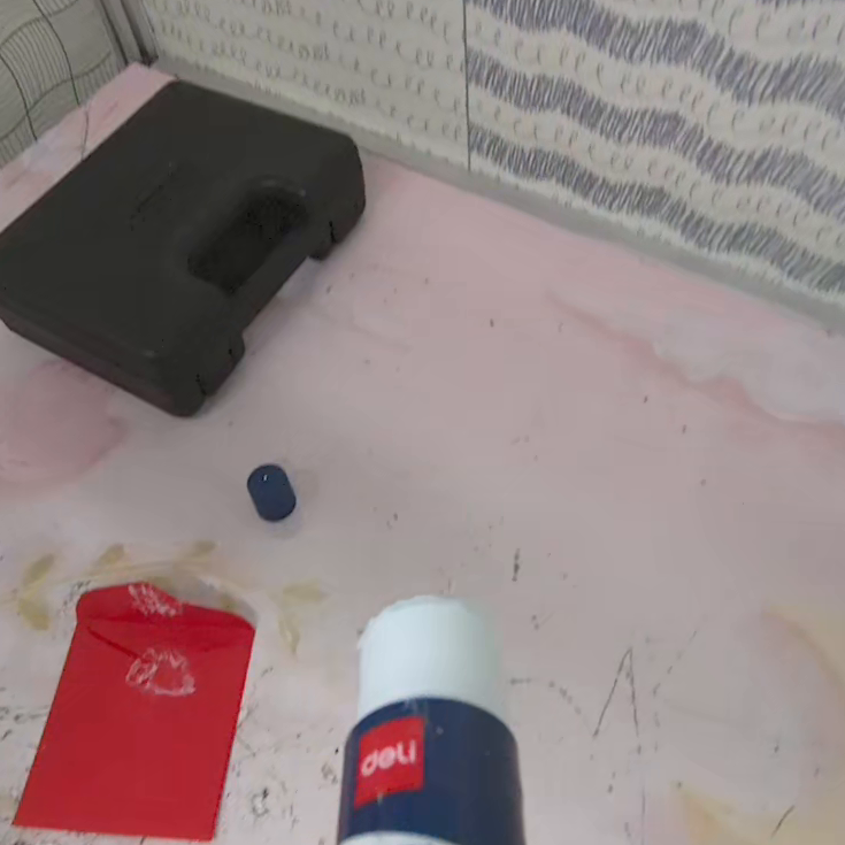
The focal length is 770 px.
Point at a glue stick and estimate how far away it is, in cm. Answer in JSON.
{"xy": [432, 798], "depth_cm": 9.5}
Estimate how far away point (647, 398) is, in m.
0.508
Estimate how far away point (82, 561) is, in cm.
48.3
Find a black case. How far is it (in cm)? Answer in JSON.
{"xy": [161, 235], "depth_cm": 52.7}
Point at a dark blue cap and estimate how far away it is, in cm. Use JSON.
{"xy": [268, 494], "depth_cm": 46.8}
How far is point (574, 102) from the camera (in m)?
0.558
